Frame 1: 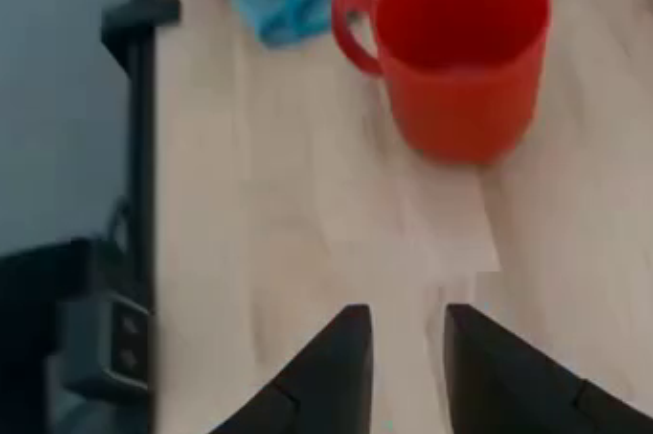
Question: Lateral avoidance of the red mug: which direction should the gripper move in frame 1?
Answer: left

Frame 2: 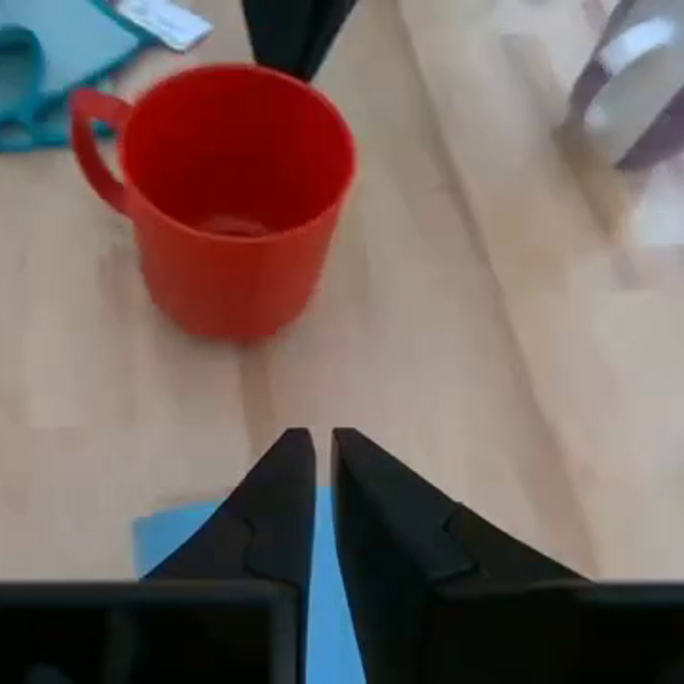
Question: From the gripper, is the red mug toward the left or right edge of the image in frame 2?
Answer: left

